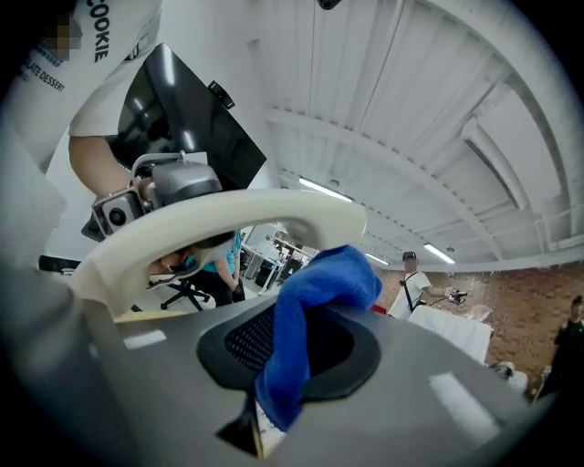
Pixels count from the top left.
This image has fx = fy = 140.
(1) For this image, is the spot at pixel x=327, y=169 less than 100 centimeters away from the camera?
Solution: no
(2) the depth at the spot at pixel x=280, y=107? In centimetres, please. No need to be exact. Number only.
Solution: 175
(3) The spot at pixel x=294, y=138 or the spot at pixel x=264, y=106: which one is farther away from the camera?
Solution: spot at pixel x=294, y=138
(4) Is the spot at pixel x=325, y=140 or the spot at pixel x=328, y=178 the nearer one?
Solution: spot at pixel x=325, y=140
